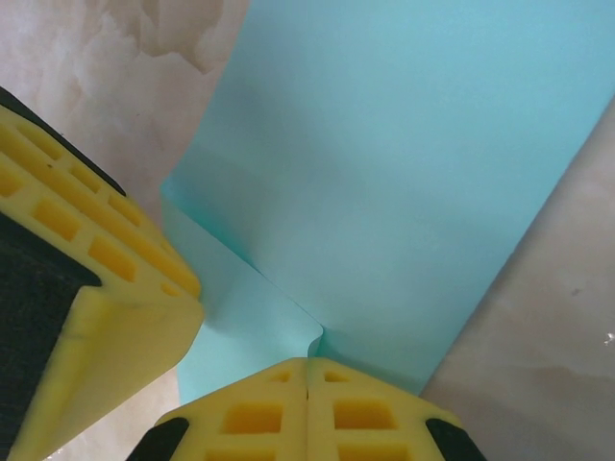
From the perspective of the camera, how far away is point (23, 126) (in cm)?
8.2

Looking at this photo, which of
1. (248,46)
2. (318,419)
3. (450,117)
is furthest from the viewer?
(248,46)

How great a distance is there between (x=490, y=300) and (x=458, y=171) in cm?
2.8

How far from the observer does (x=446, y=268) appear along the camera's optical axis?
0.269 ft

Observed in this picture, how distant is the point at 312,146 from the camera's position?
9.8cm

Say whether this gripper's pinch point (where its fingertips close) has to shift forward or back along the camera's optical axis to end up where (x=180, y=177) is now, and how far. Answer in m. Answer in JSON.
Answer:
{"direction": "forward", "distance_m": 0.025}

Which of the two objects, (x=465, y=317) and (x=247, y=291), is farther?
(x=247, y=291)

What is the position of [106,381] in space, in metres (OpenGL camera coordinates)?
(-0.036, -0.027, -0.068)

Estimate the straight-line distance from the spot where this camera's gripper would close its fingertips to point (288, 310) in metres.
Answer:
0.017

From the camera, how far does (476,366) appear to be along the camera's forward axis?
78mm

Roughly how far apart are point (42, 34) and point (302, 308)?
168 millimetres

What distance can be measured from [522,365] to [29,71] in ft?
0.698

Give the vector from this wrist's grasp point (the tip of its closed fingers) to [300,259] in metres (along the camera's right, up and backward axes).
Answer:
(-0.003, 0.029, -0.003)

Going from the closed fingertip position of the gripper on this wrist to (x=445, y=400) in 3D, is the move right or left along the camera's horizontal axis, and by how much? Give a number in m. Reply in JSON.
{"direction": "right", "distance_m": 0.029}

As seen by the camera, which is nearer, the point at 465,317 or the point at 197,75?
the point at 465,317

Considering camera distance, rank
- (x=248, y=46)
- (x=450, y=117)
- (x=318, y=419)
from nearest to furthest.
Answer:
1. (x=318, y=419)
2. (x=450, y=117)
3. (x=248, y=46)

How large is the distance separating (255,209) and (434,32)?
6.2 centimetres

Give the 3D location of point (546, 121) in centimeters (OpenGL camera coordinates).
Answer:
(4.8, 2.3, -7.5)

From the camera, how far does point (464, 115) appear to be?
8.2 centimetres

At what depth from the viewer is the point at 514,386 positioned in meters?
0.075

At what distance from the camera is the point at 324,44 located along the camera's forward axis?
0.099 meters

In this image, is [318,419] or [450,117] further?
[450,117]

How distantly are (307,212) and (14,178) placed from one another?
0.197 feet

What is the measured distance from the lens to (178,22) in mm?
125

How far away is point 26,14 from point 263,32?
0.445ft

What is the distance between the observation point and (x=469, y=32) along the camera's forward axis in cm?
8.2

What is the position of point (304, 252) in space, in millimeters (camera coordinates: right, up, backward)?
(-1, -4, -96)
